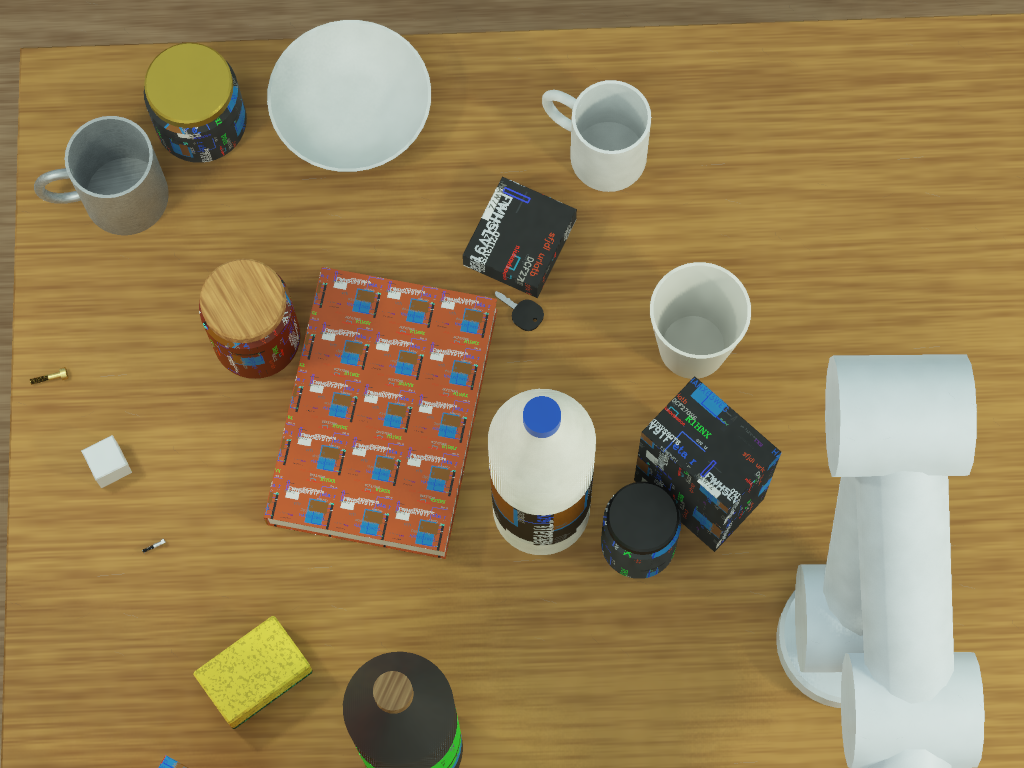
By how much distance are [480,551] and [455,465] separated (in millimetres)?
81

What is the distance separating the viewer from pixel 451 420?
2182 mm

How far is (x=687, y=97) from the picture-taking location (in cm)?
230.2

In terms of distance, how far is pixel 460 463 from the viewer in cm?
217.1

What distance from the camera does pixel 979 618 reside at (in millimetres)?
2157

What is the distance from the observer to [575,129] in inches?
86.28

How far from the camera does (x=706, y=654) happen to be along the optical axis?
84.65 inches

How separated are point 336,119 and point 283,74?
0.065 m

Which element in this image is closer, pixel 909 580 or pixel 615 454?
pixel 909 580

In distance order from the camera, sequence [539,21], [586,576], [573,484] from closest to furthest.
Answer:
[573,484], [586,576], [539,21]

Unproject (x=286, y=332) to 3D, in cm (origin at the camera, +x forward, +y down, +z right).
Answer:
(215.6, -4.6, -20.1)

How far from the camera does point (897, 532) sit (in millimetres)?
1821

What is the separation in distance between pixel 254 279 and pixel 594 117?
371 millimetres

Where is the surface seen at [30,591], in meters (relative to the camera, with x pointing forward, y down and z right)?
(2.172, 0.186, -0.432)

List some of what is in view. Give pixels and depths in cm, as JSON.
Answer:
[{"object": "jar", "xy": [194, 102], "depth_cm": 220.2}, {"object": "bowl", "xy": [349, 95], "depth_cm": 230.1}]

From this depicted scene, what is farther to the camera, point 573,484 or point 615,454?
point 615,454

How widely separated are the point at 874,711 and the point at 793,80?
2.263 ft

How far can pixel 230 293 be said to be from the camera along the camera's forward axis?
212.7 cm
